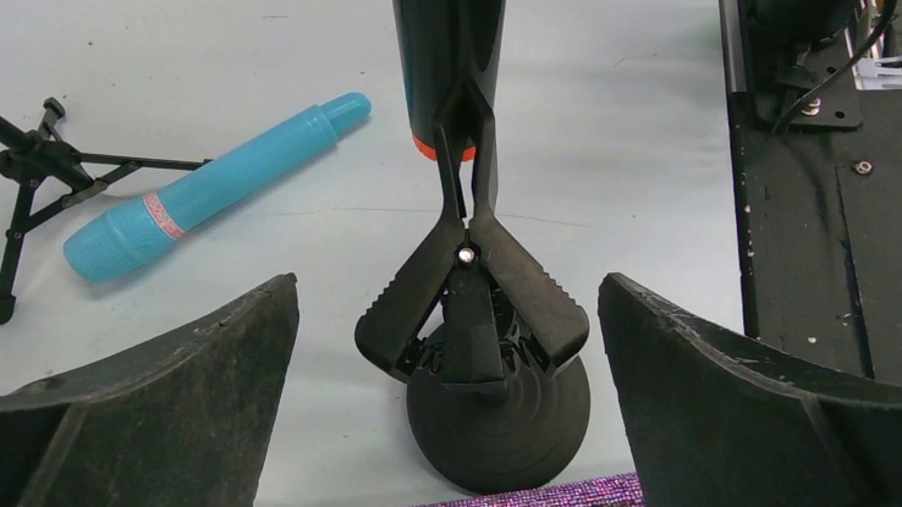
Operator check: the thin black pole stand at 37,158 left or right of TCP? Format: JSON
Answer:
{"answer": "left"}
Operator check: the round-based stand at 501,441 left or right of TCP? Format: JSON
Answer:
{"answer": "right"}
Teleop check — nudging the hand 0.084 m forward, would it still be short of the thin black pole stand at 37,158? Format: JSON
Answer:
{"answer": true}
